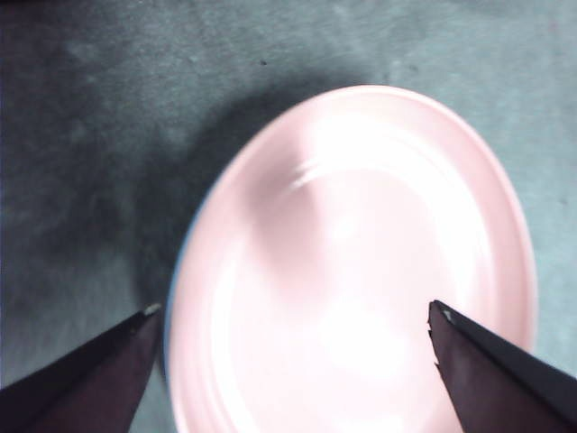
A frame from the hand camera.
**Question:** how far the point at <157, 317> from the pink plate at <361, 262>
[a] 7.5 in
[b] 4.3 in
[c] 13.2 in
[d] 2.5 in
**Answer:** b

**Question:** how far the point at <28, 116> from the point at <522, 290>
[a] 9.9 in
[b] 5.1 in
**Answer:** a

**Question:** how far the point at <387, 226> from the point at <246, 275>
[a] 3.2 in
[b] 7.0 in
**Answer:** a

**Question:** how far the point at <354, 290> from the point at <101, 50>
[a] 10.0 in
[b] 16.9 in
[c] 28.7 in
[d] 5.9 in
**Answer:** d

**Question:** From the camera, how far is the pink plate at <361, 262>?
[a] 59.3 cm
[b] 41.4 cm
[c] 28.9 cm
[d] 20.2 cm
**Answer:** d

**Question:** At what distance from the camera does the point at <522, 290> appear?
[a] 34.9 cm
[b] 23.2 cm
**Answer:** b

